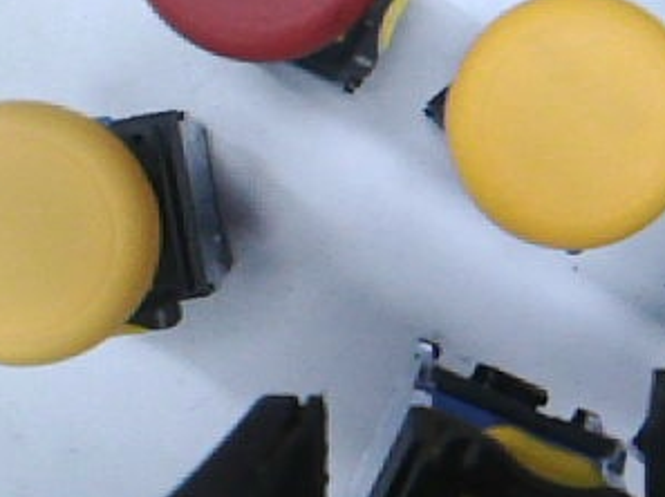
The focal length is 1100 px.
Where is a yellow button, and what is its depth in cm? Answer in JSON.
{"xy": [21, 231], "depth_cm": 15.8}
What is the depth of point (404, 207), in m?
0.236
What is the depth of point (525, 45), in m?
0.161
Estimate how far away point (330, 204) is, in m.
0.235
